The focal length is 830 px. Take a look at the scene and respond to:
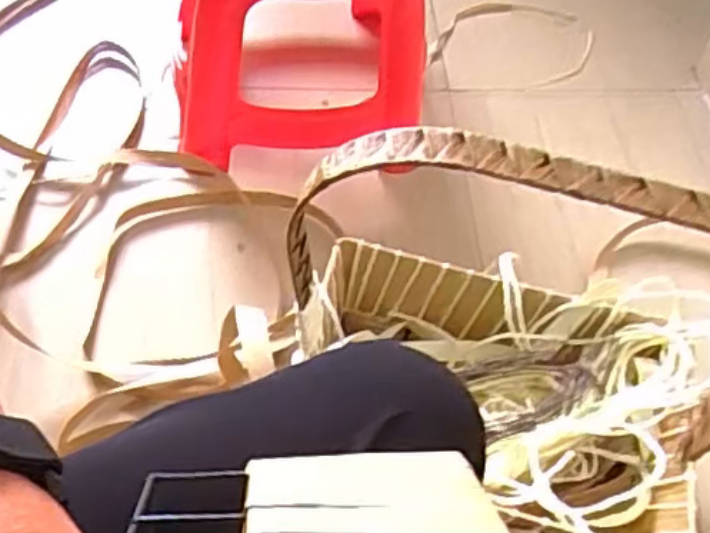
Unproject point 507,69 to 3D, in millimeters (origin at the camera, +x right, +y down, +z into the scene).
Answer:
(221, -291, 1254)

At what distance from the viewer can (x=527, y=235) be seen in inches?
41.79

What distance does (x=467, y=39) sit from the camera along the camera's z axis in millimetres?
1288

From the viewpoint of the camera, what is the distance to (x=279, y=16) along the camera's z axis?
129.7 cm

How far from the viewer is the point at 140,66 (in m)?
1.144

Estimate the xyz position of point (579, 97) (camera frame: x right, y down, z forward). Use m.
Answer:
(0.317, -0.243, 1.237)

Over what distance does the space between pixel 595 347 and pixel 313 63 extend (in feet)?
1.946

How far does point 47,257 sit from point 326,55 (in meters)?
0.513

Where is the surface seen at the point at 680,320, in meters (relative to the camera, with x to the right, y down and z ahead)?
(0.293, 0.049, 0.802)

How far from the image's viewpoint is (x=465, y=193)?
103.5 cm

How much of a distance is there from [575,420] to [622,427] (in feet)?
0.129

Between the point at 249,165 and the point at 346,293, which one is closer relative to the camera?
the point at 346,293

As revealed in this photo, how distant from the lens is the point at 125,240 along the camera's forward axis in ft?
3.252

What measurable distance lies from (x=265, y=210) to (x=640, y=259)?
46.0 cm

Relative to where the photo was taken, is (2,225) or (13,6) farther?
(13,6)

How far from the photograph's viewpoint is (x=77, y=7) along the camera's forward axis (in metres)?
1.253

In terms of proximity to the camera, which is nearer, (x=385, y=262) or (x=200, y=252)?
(x=385, y=262)

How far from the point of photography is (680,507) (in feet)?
2.461

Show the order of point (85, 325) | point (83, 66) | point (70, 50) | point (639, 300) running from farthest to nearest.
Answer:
point (70, 50) → point (83, 66) → point (85, 325) → point (639, 300)

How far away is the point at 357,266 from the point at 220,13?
350 mm

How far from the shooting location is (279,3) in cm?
125.9

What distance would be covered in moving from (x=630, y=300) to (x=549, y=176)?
32.3 cm

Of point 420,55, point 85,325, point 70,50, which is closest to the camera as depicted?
point 85,325
